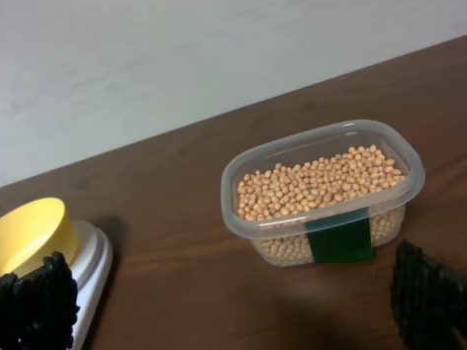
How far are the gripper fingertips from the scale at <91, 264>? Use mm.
Approximately 282 mm.
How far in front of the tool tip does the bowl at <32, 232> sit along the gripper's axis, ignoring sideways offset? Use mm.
Something like 232 mm.
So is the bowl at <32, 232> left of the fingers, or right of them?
Going by the photo, left.
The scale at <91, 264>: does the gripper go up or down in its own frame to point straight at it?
Shift down.
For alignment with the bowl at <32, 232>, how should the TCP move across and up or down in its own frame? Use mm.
Go 226 mm to the left and 148 mm down.
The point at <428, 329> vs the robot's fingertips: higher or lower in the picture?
The point at <428, 329> is lower in the picture.
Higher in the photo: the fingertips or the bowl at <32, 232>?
The bowl at <32, 232> is higher in the photo.
